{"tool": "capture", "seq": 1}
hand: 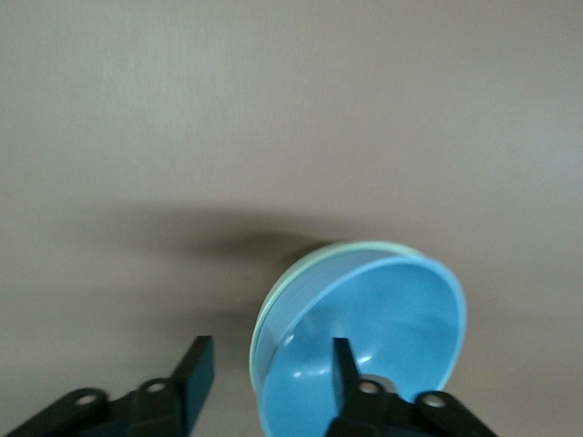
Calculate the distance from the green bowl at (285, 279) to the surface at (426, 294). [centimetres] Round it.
9 cm.

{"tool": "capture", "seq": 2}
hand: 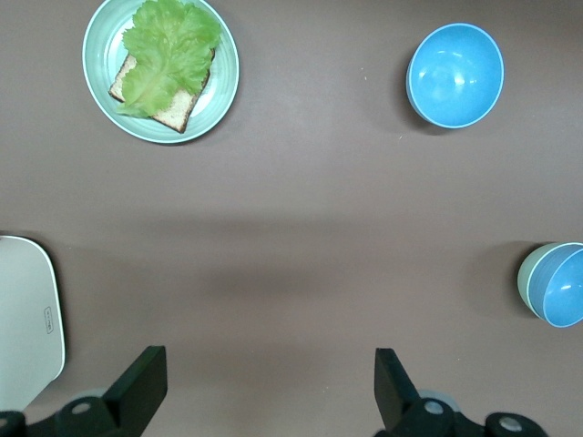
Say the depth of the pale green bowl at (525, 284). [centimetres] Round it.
55 cm.

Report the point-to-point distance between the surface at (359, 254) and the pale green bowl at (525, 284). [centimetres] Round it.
27 cm.

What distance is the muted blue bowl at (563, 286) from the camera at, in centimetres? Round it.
59 cm.

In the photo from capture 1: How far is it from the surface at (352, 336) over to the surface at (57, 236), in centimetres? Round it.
21 cm.

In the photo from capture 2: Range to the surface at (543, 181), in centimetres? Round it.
57 cm.

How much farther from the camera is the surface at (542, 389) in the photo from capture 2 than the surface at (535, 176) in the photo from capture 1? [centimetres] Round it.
36 cm.

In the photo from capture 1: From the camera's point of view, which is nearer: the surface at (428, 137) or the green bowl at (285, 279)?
The green bowl at (285, 279).

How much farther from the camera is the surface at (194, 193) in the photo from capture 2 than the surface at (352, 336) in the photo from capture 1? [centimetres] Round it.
28 cm.

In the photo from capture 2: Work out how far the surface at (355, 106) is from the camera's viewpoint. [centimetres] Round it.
52 cm.

